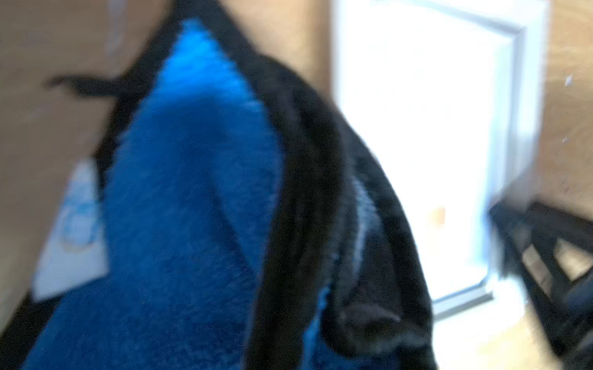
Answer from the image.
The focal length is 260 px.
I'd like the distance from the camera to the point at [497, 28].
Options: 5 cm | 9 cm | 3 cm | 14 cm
14 cm
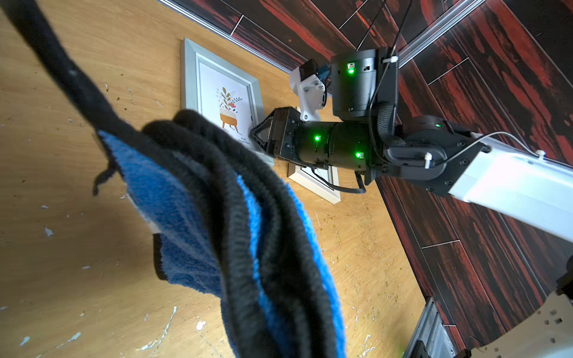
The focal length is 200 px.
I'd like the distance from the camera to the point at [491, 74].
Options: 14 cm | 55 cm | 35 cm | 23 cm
55 cm
